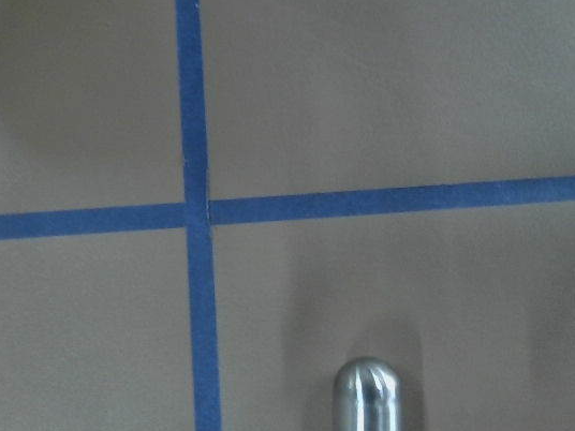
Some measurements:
Query: please estimate depth for the surface at (195,359)
Give it in mm. Digits only.
Result: 190
Query: Estimate, in the real 3D scene, the distance from the surface at (250,335) to the surface at (408,26). Give it in mm. Digits only.
Result: 137
Query: How far off is the surface at (250,335) from whoever took this picture? Give it in mm. Digits only.
Result: 190
Query: How far apart, point to point, are the surface at (514,243) and the surface at (161,337)? Give it in mm. Digits only.
Result: 140
Query: From the viewpoint of this shot, is the surface at (514,243) under 300 millimetres away? Return a boolean.
Result: true
Query: What depth does the camera see the surface at (122,396) at? Give it in mm. Digits only.
Result: 190
